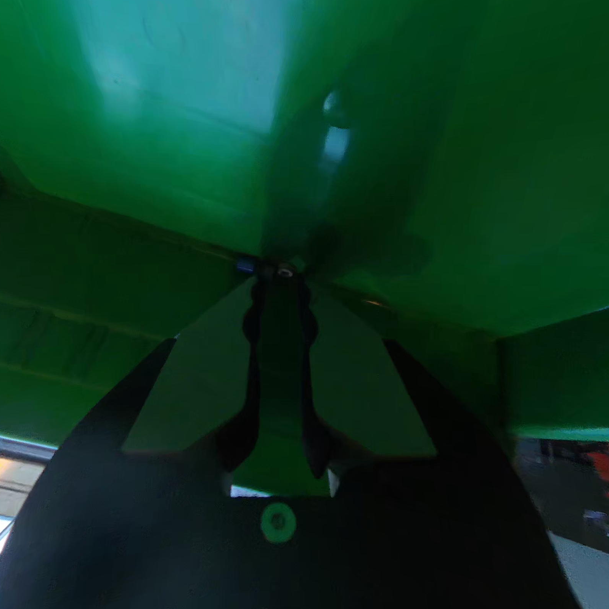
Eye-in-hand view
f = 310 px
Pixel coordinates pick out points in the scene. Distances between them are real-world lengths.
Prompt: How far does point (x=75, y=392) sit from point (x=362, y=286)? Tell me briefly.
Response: Around 13.5 cm, point to point.

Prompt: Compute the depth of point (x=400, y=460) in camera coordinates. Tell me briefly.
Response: Somewhere near 6.5 cm.

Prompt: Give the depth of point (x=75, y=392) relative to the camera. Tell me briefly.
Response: 11.9 cm.

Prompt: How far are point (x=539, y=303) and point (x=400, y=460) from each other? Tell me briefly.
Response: Just about 11.7 cm.

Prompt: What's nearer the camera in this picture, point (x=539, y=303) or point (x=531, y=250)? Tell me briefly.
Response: Looks like point (x=531, y=250).

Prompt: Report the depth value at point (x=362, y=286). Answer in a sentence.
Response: It's 15.3 cm away.

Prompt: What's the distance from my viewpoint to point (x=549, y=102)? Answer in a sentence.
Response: Its depth is about 7.1 cm.

